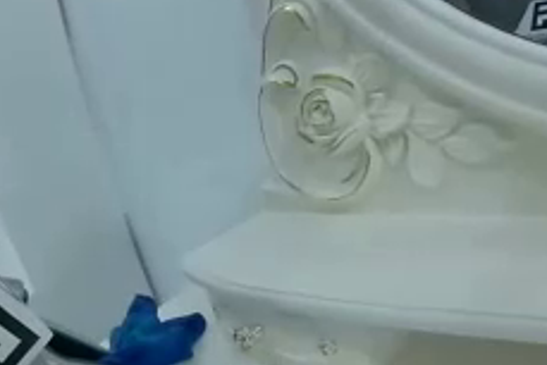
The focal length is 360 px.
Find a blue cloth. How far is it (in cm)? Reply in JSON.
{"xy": [149, 344], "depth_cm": 30.2}
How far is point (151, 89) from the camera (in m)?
0.556
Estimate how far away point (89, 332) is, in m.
0.747
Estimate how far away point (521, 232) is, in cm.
21.2
